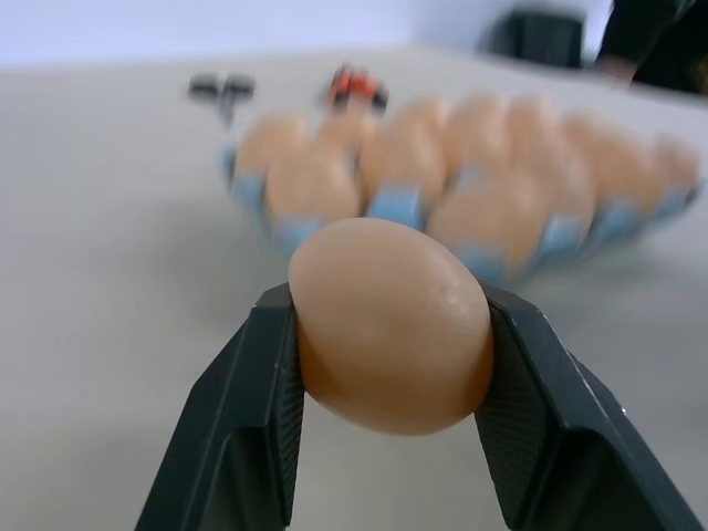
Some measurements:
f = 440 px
> For this image, determine the depth of the egg at 389,324. (Unit: centimetres)
7.4
> I want to know how far the spot at pixel 335,176 is from the camera. (Unit: centimetres)
18.1
> camera to the spot at pixel 414,389 distance pls
(Unit: centimetres)
7.3
> Give me the depth of the spot at pixel 499,319. (Unit: centimetres)
7.8
> Depth ordering question: the spot at pixel 261,157 in front of the spot at pixel 389,387 relative to the camera?
Nope
> depth check: the spot at pixel 498,371 vs the spot at pixel 662,191, which is farther
spot at pixel 662,191
